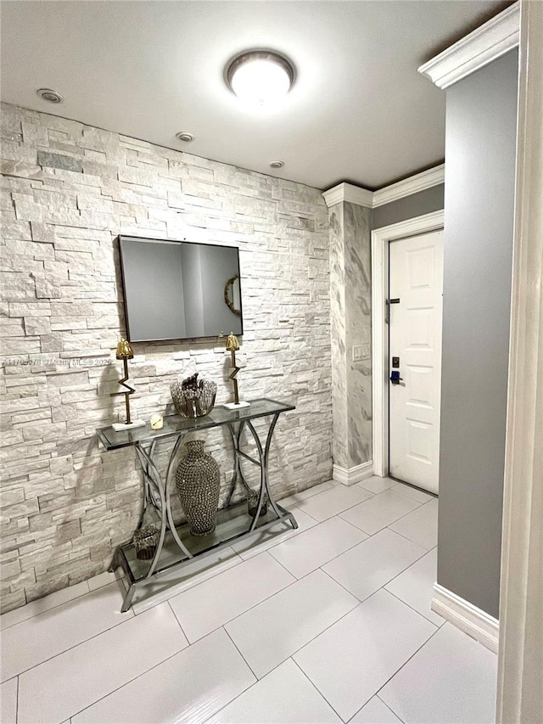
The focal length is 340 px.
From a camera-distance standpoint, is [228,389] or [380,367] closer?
[228,389]

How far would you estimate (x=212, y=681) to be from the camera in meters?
1.33

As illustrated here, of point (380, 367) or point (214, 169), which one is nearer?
point (214, 169)

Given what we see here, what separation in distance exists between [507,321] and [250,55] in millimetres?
1446

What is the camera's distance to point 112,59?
134cm

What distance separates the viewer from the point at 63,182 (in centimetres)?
170

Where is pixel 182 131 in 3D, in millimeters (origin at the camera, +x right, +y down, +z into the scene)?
(-484, -1260, 1847)

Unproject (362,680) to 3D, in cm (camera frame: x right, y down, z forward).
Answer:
(35, 123, 131)

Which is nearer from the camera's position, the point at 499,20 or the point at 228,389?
the point at 499,20

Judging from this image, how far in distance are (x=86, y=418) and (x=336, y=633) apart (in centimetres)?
161

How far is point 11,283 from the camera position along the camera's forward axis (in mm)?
1595

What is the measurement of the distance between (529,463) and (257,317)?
6.56 ft

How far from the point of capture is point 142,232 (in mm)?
1948

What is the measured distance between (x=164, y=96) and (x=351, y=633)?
258 cm

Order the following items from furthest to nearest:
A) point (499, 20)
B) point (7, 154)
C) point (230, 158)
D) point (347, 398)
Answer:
point (347, 398)
point (230, 158)
point (7, 154)
point (499, 20)

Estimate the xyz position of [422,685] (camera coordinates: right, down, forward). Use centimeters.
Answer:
(57, 123, 129)

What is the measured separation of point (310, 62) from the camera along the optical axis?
139 cm

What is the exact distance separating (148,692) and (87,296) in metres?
1.76

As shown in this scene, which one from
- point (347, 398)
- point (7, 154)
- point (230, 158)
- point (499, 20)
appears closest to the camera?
point (499, 20)

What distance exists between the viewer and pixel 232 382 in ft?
7.68

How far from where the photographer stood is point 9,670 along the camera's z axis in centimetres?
141

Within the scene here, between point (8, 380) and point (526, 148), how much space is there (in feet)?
6.65

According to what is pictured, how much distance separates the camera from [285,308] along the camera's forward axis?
2586 mm
